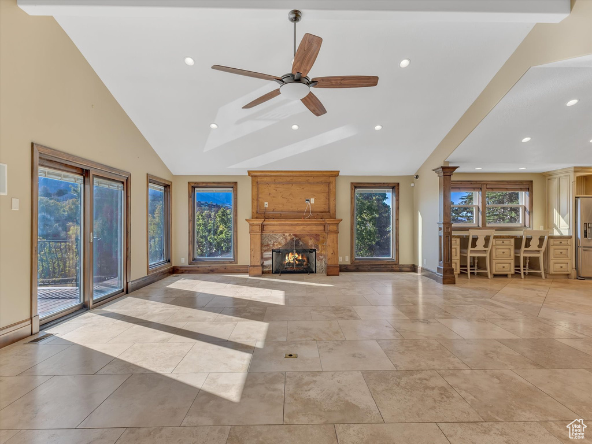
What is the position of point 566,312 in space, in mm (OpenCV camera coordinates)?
(3879, 1296, 4188)

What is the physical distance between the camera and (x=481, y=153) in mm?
5875

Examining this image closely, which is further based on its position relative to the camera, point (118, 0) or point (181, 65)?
point (181, 65)

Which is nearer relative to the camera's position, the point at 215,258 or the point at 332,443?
the point at 332,443

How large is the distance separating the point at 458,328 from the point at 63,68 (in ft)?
19.3

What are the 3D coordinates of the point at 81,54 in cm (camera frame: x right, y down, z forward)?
(-293, -228, 399)

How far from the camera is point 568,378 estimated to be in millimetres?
2395

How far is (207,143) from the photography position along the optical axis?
19.9 feet

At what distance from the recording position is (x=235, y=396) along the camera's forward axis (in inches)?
84.0

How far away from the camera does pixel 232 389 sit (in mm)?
2221

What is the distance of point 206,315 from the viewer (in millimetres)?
3969

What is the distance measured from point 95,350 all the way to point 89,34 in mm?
3815

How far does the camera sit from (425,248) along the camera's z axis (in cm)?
699

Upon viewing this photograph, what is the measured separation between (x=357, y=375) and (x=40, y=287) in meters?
3.90

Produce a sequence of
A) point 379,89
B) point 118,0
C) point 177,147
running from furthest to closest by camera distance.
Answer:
point 177,147
point 379,89
point 118,0

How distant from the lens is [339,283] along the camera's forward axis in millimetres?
6152

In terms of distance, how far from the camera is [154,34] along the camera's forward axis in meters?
3.70

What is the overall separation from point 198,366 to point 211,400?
0.56 metres

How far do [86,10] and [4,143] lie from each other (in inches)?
62.5

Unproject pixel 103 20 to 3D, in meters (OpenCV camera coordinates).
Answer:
(-2.33, -2.44, 3.55)

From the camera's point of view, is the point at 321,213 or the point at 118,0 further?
the point at 321,213

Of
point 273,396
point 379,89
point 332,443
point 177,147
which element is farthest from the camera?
point 177,147

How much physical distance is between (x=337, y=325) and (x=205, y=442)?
2162 mm
